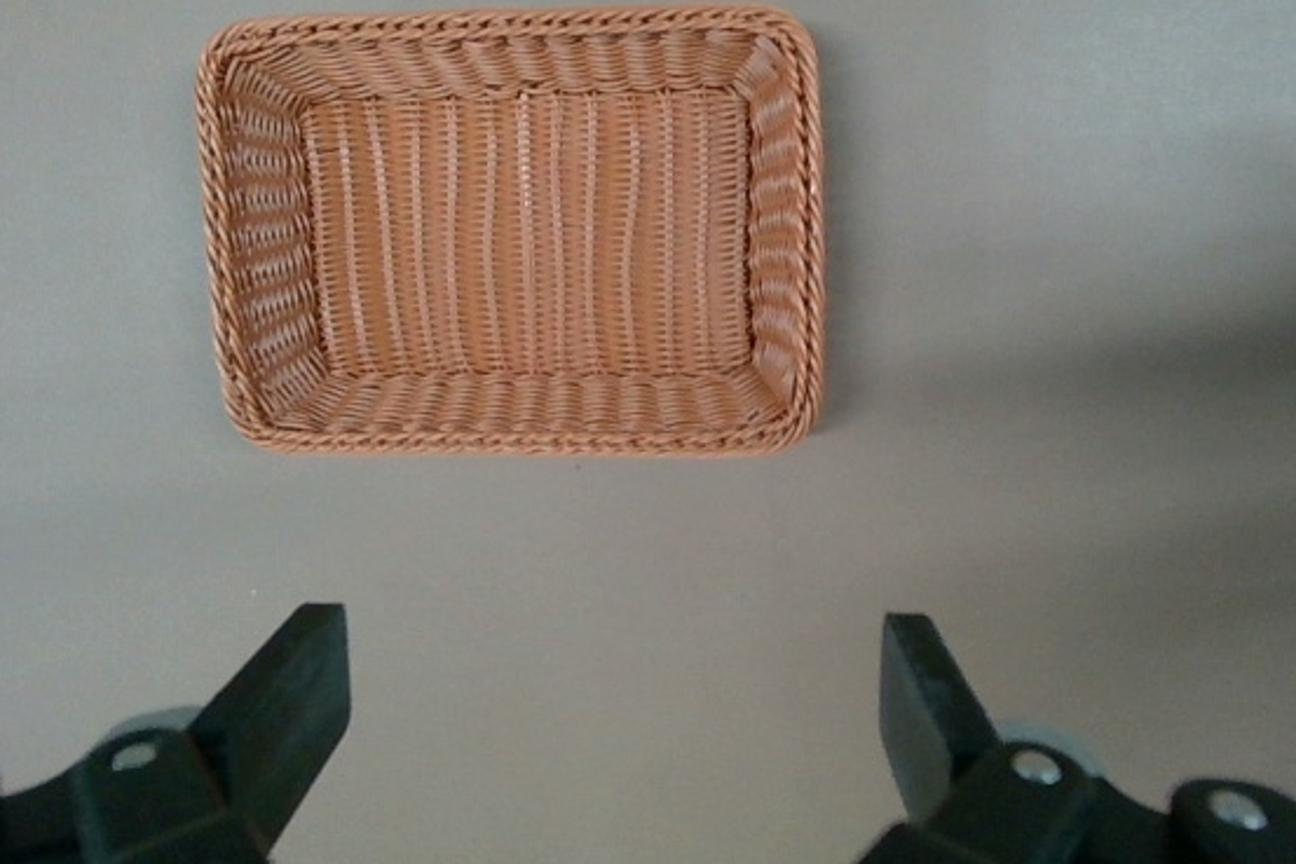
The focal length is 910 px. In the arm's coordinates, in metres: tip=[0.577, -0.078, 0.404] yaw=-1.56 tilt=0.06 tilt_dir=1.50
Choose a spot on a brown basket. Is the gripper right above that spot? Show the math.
Brown basket: at (512, 232)
Where the gripper would land: (694, 365)
Gap right in the picture ≈ -0.111 m
Gap up in the picture ≈ 0.084 m
Picture right, in the arm's axes = (cos(yaw), sin(yaw)) = (cos(-1.56), sin(-1.56)) = (0.011, -1.000)
Picture up, in the arm's axes = (-sin(yaw), cos(yaw)) = (1.000, 0.011)
Move = gap right × picture right + gap up × picture up = -0.111 × (0.011, -1.000) + 0.084 × (1.000, 0.011) = (0.083, 0.112) m
New position = tip + move = (0.577, -0.078) + (0.083, 0.112) = (0.660, 0.034) m
Distance to move = √(0.083² + 0.112²) = 0.139 m
Lined up (within 0.02 m)? 0.139 ≥ 0.02, so no
